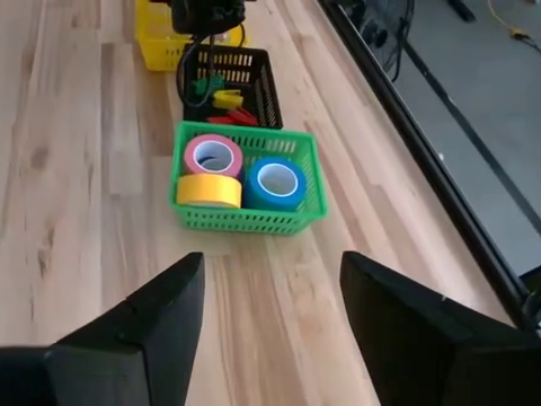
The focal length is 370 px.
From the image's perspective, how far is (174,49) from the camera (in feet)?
1.565

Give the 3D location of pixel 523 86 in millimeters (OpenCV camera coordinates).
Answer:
(1605, -744, 2435)

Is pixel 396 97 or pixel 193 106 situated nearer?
pixel 193 106

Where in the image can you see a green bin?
[242, 179]

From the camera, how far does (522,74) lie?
2512 millimetres

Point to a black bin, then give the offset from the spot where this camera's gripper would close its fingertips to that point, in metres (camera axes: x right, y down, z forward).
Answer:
(236,96), offset (-0.048, -0.160, 0.372)

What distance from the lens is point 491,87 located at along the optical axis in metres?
2.356

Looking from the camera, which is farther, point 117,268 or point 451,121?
point 451,121

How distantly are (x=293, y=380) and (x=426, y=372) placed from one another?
0.906ft

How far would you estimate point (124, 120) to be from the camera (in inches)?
17.47

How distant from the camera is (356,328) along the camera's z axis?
0.096 m

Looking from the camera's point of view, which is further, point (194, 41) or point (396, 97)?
point (396, 97)

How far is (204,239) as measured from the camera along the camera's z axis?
1.230 ft

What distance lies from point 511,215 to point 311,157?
67.72 inches

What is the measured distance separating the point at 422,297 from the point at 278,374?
272mm

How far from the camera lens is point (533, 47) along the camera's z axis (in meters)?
2.764

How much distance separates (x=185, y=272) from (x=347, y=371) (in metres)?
0.292

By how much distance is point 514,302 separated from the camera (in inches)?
15.61

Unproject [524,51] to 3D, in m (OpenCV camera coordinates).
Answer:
(1.803, -1.081, 2.725)
